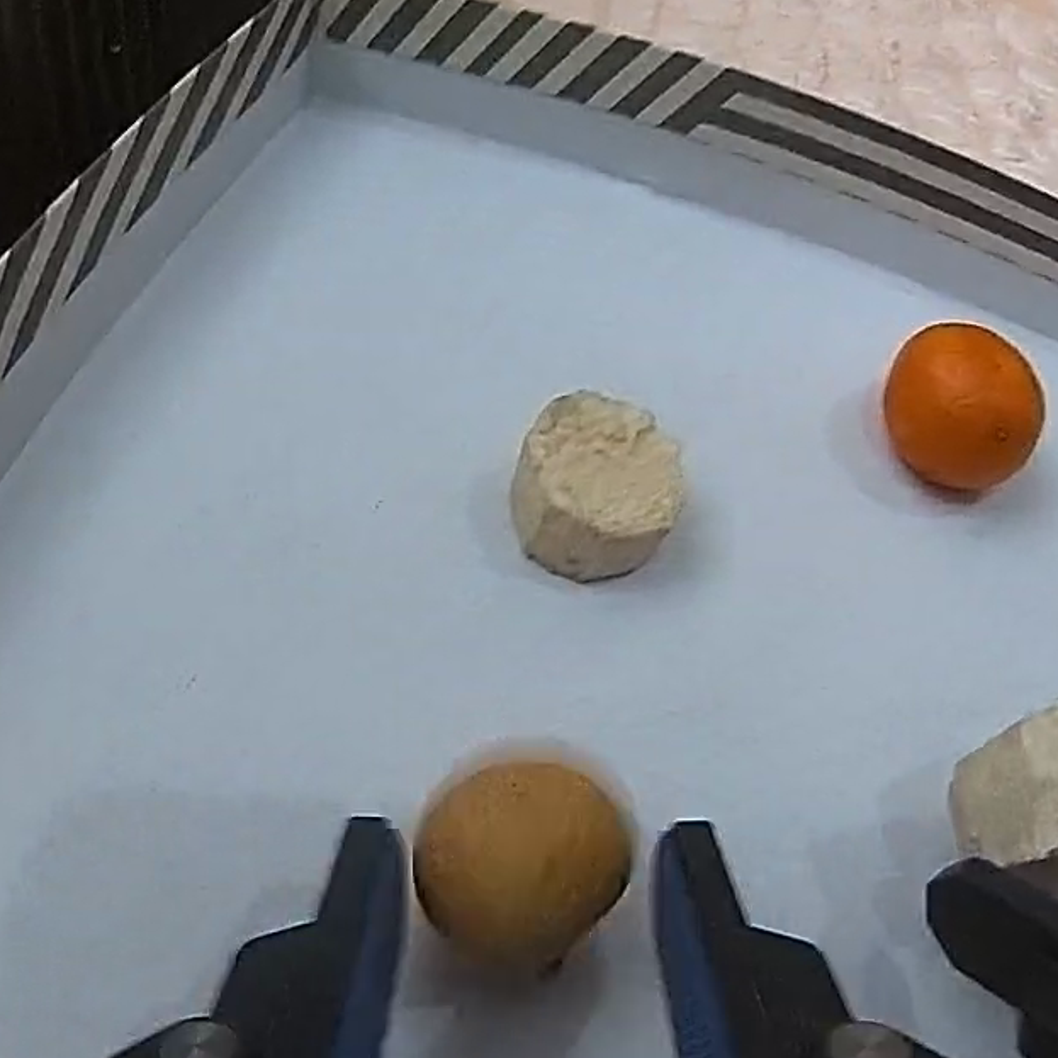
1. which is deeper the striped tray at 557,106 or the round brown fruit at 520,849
the striped tray
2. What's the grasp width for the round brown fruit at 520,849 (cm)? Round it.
2 cm
